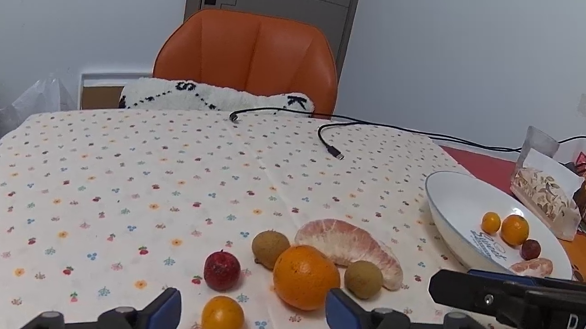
Query: If a box is put right beside the peeled pink pomelo segment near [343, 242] on its right-hand side in the picture, is it horizontally closer to the dark red round fruit near [222, 268] than the peeled pink pomelo segment is?
Result: No.
Query: If you packed items into a bag while scanning the picture left to right, would the peeled pink pomelo segment go in after the dark red round fruit near [222, 268]?
Result: Yes.
